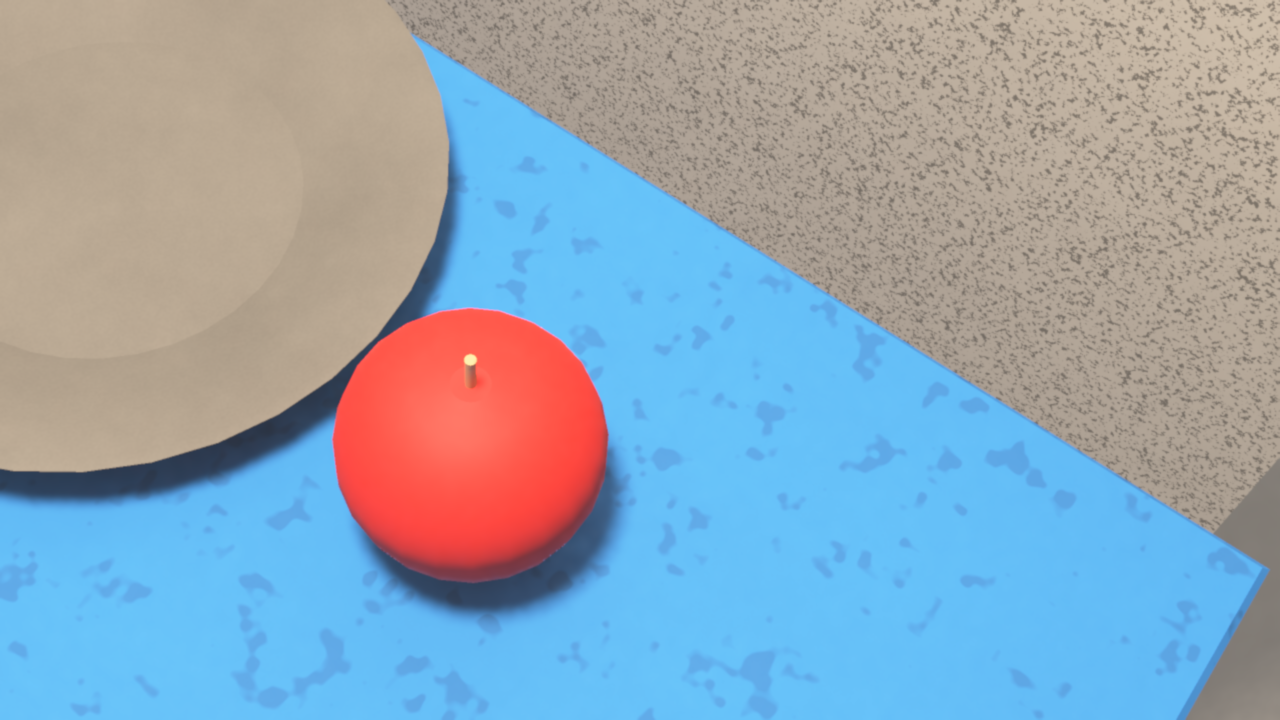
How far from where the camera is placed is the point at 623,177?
468mm

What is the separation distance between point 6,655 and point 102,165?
0.130 metres

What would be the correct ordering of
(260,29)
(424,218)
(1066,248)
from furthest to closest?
1. (1066,248)
2. (260,29)
3. (424,218)

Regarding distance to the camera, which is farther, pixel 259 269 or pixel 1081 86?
pixel 1081 86

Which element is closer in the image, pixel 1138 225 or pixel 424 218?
pixel 424 218

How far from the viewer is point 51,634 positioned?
1.296 ft

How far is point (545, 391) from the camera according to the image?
1.230 feet

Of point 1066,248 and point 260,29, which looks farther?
point 1066,248

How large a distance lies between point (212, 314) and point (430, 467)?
0.318 ft

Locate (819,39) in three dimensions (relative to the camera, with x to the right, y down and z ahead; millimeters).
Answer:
(67, -119, 660)

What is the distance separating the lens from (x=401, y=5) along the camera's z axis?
0.821 m

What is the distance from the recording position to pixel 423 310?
44.3 centimetres

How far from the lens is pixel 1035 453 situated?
1.432ft

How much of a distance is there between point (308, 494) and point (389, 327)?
49 mm

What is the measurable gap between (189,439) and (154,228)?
70 mm

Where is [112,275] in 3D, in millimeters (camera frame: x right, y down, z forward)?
(-130, -21, 437)

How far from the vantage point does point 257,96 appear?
0.467 m

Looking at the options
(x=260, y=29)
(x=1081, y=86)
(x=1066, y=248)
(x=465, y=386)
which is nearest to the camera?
(x=465, y=386)

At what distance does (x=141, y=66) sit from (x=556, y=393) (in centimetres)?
16.9

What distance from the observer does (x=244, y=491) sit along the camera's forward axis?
0.416 m

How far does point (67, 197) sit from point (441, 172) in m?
0.095

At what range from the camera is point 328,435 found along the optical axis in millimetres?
424

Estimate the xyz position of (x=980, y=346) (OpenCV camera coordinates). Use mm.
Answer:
(142, -6, 740)
